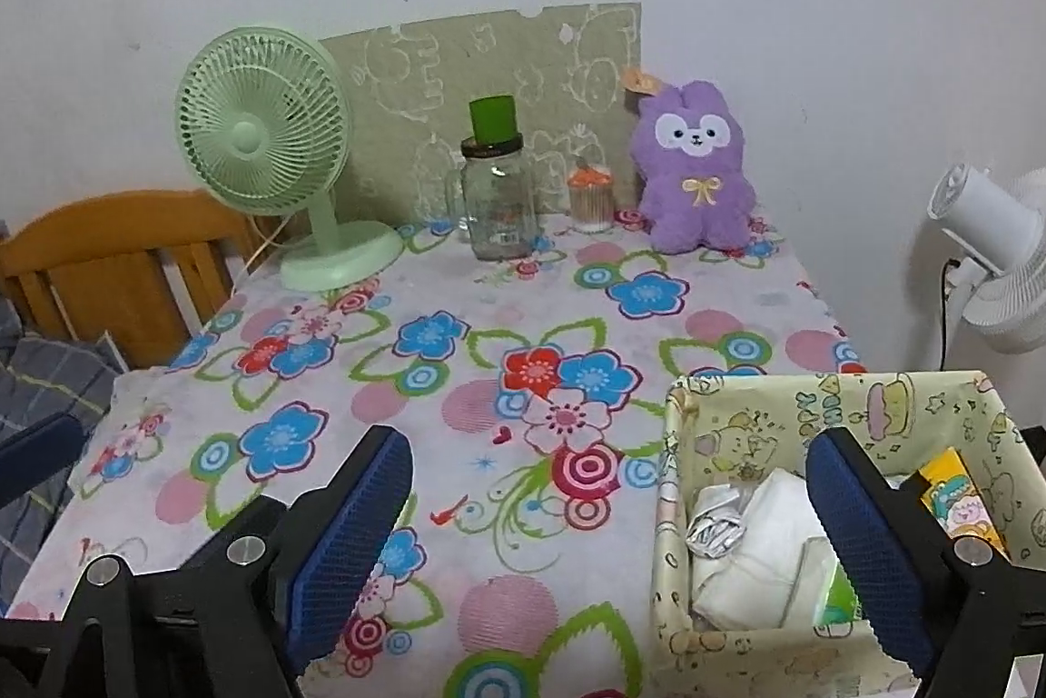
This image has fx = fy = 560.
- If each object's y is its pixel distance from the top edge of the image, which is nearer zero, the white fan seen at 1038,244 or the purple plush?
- the purple plush
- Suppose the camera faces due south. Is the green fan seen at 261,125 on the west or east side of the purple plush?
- east
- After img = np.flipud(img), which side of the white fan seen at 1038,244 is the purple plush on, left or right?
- left
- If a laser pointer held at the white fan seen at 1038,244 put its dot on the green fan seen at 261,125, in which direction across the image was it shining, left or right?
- left
